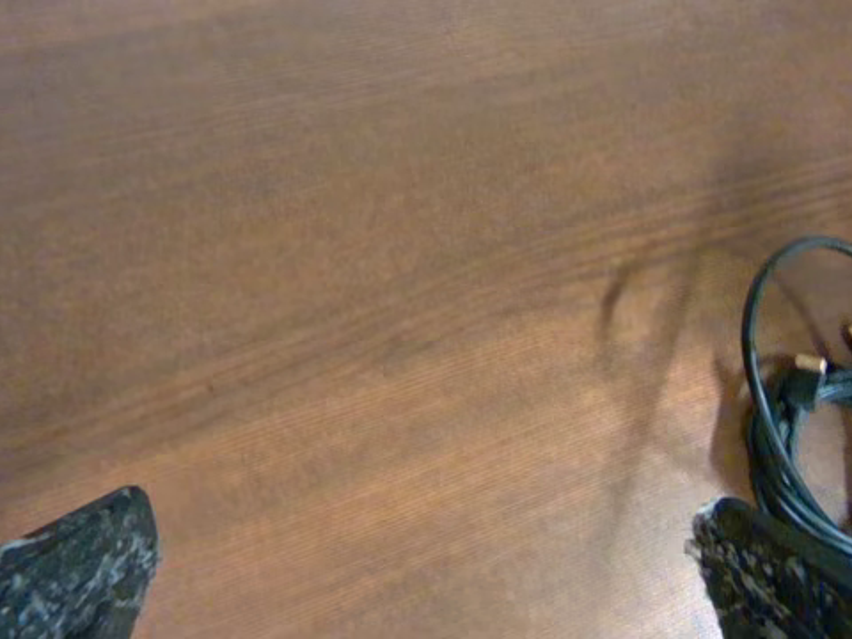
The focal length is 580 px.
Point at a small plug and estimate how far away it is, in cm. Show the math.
Position in the image: (808, 373)
Opposite edges: (795, 407), (812, 356)
Apparent span = √((812 − 795)² + (407 − 356)²) = 54 px
Real span ≈ 2.8 cm
Depth = focal length × real span / apparent span = 580 × 2.8 / 54 = 30.1 cm
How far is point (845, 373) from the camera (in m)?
0.309
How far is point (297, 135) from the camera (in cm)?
35.9
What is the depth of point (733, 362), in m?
0.331
